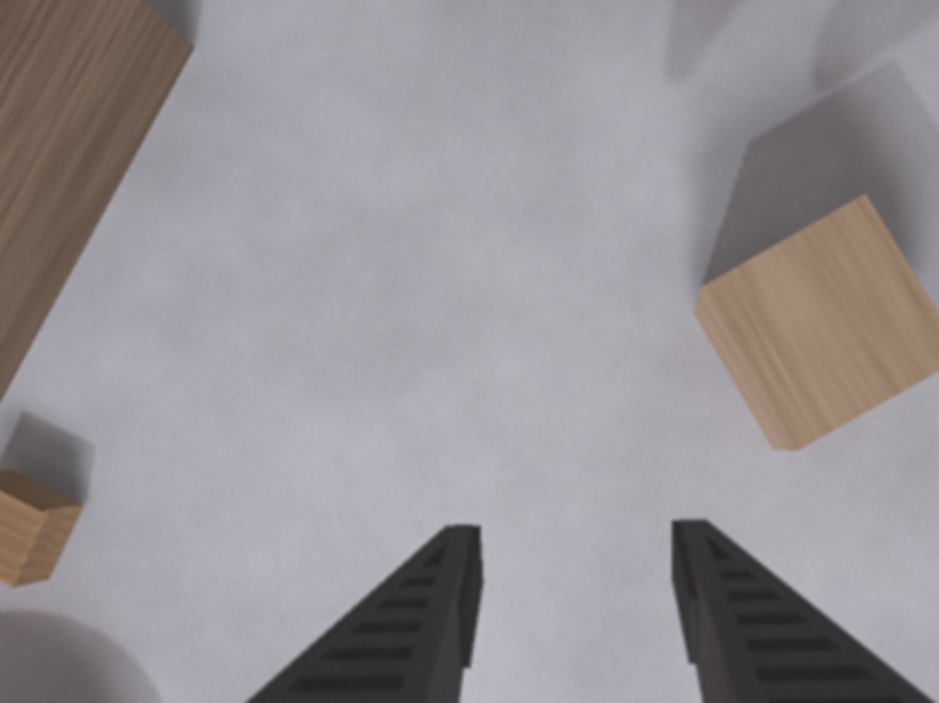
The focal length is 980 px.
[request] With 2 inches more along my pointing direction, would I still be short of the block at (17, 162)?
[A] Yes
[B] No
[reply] [A]
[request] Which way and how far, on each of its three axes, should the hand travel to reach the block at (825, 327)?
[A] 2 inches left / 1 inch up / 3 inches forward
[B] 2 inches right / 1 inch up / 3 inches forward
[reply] [B]
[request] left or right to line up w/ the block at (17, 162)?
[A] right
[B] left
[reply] [B]
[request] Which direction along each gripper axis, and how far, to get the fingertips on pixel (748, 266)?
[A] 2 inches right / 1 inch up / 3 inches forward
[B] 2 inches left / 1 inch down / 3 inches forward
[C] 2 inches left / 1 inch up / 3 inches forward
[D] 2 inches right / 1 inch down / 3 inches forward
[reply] [A]
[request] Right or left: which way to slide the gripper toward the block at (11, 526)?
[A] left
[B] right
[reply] [A]
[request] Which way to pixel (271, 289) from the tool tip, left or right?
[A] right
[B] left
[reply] [B]
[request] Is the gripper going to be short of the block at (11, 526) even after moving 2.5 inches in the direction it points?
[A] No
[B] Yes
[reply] [B]
